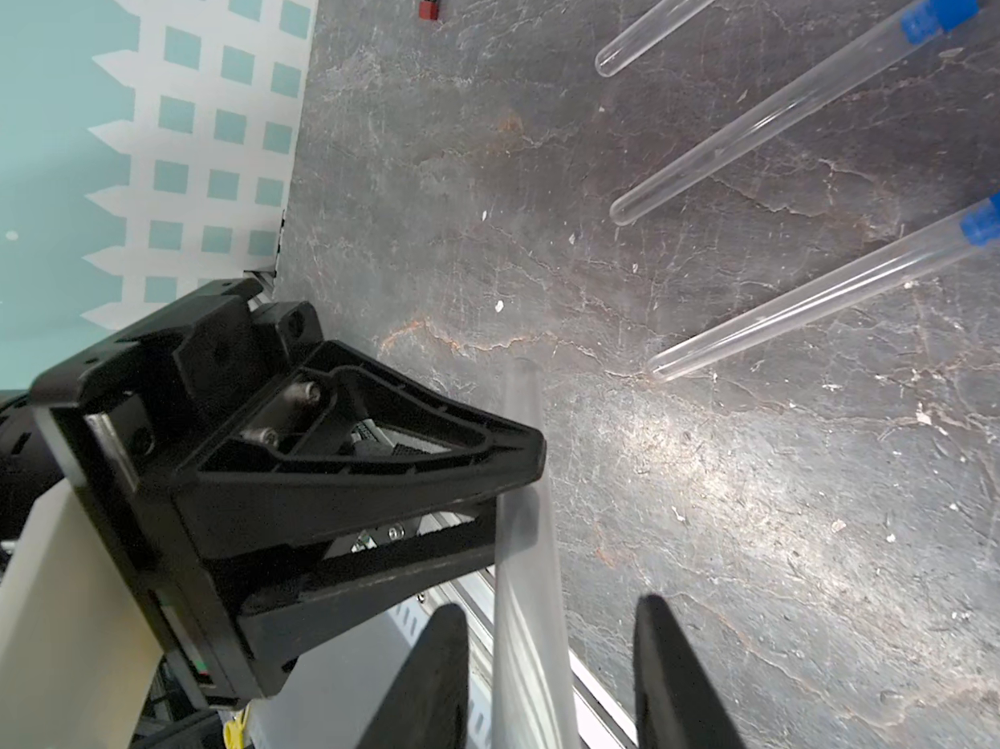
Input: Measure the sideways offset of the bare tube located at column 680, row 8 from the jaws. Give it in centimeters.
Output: 6.6 cm right.
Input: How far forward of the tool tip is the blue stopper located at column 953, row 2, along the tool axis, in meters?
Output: 0.159 m.
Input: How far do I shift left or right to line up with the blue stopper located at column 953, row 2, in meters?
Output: 0.144 m right.
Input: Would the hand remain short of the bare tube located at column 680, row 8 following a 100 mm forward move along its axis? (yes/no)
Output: Yes.
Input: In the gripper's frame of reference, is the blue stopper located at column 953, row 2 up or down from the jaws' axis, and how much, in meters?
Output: 0.103 m up.
